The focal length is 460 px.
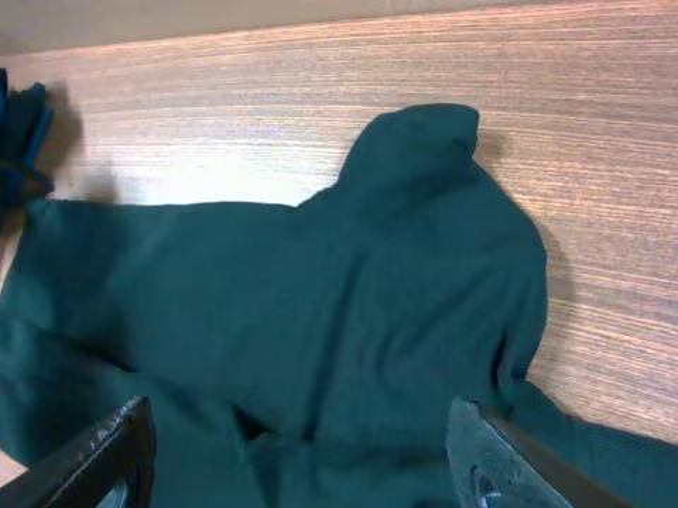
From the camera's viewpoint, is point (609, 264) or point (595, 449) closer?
point (595, 449)

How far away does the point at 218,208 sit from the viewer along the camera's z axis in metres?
0.409

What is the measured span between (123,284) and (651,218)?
1.369 ft

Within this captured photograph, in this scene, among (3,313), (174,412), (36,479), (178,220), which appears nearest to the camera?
(36,479)

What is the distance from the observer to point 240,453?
0.322 meters

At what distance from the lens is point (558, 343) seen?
0.280 metres

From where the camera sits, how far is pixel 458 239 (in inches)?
12.24

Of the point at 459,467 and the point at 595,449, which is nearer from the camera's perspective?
the point at 459,467

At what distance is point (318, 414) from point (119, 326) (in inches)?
8.30

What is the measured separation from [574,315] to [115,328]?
36.8cm

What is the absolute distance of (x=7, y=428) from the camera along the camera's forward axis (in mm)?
394

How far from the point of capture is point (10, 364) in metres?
0.423

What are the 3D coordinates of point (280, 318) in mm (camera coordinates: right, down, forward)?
(-45, 49, 350)

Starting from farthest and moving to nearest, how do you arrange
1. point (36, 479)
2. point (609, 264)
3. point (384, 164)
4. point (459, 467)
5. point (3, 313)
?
point (3, 313) > point (384, 164) > point (609, 264) > point (459, 467) > point (36, 479)

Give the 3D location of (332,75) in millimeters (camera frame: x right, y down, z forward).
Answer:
(-6, -163, 418)

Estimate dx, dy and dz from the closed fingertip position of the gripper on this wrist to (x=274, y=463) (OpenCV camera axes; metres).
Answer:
(-0.038, 0.109, 0.216)

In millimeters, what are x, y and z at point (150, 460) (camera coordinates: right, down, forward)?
(-38, 41, 89)

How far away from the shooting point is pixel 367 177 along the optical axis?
32.6 centimetres

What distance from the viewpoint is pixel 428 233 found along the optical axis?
0.320m

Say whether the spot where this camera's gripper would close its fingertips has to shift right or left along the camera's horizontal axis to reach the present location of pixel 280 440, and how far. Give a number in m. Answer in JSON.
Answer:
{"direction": "left", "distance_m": 0.035}

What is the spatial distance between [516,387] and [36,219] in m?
0.507

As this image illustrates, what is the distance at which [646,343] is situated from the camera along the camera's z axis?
26.5cm

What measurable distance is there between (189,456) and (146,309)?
0.444 feet

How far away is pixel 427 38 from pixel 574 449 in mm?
325

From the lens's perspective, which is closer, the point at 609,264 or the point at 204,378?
the point at 609,264

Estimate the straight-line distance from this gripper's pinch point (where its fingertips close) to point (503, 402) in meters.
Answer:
0.208

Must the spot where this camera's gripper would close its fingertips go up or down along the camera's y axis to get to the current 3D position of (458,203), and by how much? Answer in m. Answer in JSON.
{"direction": "up", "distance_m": 0.069}
